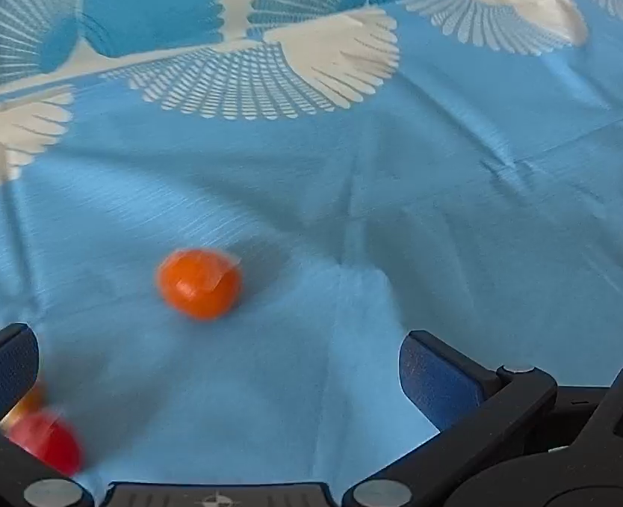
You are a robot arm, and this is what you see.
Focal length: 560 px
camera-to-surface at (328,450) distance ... 22 cm
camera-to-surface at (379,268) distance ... 29 cm
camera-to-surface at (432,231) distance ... 32 cm
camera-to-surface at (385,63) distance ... 46 cm
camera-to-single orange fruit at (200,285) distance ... 25 cm
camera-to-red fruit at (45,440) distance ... 20 cm
